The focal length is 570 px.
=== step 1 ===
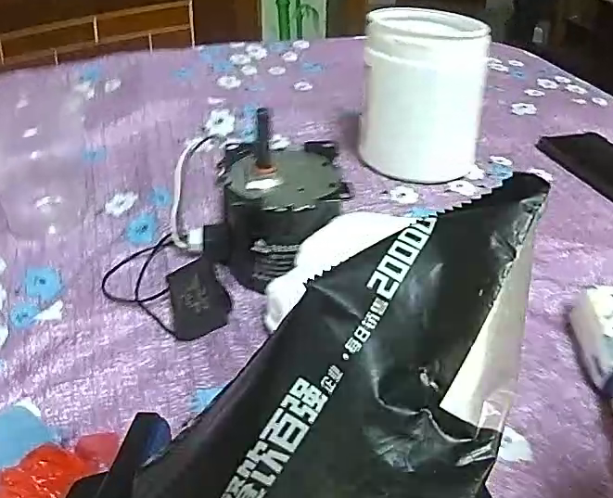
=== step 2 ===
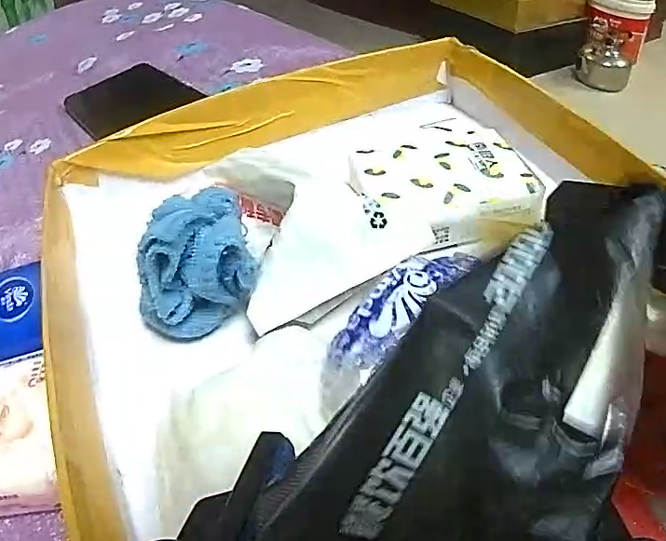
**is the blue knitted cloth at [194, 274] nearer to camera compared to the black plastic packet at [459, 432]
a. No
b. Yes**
a

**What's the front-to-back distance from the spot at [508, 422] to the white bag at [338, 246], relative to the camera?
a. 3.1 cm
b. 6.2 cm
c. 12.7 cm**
c

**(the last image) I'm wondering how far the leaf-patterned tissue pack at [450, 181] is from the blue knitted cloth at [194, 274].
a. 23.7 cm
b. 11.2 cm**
b

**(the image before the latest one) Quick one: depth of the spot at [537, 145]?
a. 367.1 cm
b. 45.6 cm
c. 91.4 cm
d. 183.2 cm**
b

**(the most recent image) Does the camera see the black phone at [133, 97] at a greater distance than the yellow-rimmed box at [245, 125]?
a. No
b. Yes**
b

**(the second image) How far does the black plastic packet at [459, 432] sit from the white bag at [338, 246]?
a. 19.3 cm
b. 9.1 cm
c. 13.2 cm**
c

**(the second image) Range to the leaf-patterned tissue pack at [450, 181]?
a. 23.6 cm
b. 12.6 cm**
a

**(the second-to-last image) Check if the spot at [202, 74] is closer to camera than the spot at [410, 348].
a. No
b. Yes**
a

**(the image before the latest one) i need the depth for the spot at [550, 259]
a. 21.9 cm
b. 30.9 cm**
b

